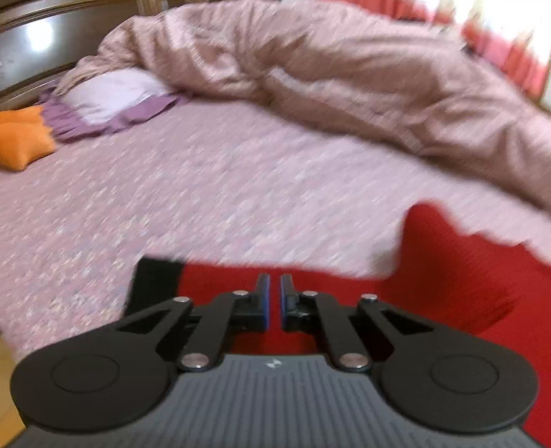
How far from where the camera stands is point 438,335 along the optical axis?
0.064 m

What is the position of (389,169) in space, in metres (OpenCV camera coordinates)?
(0.193, -0.092, 0.422)

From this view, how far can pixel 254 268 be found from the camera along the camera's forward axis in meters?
0.217

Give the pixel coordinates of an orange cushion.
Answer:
[16,143]

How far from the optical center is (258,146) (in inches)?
16.41

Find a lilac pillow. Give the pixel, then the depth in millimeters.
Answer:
(113, 96), 452 millimeters

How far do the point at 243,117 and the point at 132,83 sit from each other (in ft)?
0.916

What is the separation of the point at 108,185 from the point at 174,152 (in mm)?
117

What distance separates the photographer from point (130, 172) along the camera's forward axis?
0.322 m

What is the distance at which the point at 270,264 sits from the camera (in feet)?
0.808

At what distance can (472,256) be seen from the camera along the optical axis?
0.547 feet

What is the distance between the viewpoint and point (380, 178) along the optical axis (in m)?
0.396

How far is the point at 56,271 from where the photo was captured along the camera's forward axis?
0.193 meters

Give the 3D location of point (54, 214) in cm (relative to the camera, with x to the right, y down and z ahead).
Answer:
(-26.3, -1.0, 24.2)

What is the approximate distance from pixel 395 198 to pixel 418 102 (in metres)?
0.234

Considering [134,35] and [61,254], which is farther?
[134,35]

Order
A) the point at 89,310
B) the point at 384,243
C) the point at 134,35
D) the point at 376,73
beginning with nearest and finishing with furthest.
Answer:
the point at 89,310
the point at 384,243
the point at 376,73
the point at 134,35

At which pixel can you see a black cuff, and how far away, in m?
[154, 283], 0.188 m

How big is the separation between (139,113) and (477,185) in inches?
27.52
